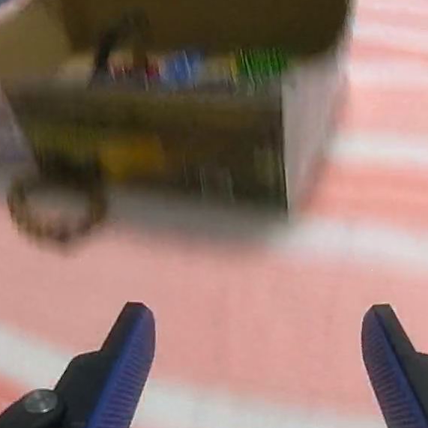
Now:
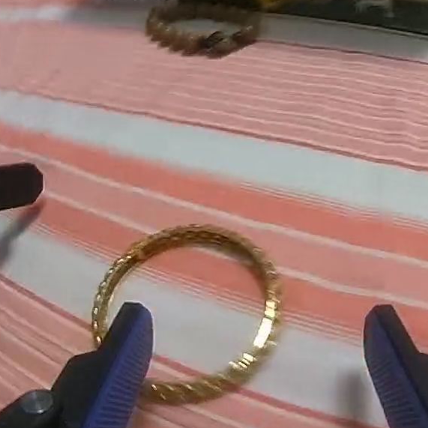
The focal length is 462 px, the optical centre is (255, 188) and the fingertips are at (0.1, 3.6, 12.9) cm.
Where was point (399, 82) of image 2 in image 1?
[232, 284]
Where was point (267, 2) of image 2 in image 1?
[118, 176]
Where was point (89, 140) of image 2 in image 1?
out of view
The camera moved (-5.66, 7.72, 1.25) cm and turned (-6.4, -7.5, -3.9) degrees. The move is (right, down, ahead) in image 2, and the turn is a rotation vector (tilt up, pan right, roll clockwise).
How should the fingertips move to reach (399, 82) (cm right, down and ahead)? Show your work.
Same point in image 1: (232, 284)
Lens distortion: large, but it mostly cancels out here
Without the rotation = (232, 284) rotated by (6.4, 7.5, 3.9) degrees = (288, 232)
Parallax in y = 232 - 82 = 150 px
Pixels from centre = 232 - 188 = 44 px
Depth = (focal length * move down - pixels from centre * move ahead) / parallax = (462 * 7.72 - 44 * 1.25) / 150 = (3566.64 - 55) / 150 = 3511.64 / 150 = 23.4 cm
Right of the camera ≈ 7.7 cm
Down from the camera ≈ -5.7 cm
From the fingertips = (right, down, depth) - fingertips = (7.7, -5.7, 23.4) - (0.1, 3.6, 12.9) = (7.6, -9.3, 10.5) cm
Between the fingers? no
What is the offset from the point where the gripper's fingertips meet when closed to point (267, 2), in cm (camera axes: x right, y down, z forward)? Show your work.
Same point in image 1: (118, 176)
Lens distortion: too large to triangulate
Depth ≈ 28.3 cm
Right of the camera ≈ 0.8 cm
Down from the camera ≈ -12.1 cm
From the fingertips = (right, down, depth) - fingertips = (0.8, -12.1, 28.3) - (0.1, 3.6, 12.9) = (0.7, -15.7, 15.4) cm
Between the fingers? no
